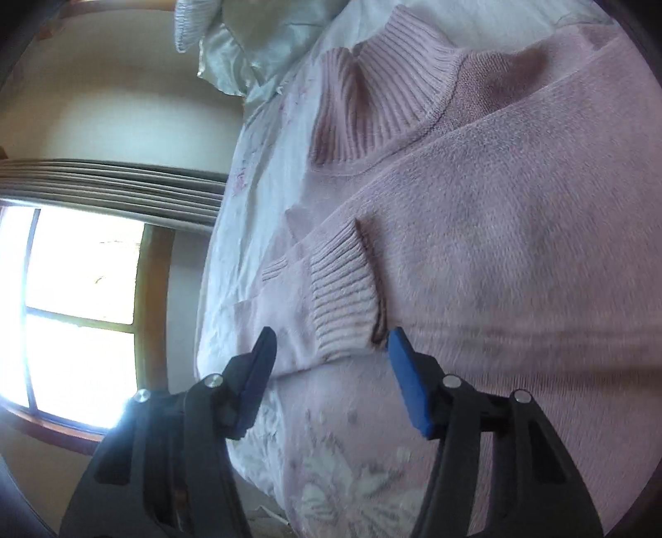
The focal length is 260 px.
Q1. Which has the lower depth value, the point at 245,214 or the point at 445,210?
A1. point at 445,210

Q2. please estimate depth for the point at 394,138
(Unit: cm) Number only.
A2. 15.8

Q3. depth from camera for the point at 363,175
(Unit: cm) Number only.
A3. 18.7

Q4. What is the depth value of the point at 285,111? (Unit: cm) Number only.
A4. 42.6

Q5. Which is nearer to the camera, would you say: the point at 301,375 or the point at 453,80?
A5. point at 453,80

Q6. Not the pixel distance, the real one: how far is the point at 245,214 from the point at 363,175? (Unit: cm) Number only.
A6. 37.7

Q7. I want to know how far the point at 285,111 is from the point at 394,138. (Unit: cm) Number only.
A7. 37.3

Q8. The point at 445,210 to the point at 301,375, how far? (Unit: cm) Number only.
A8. 21.8

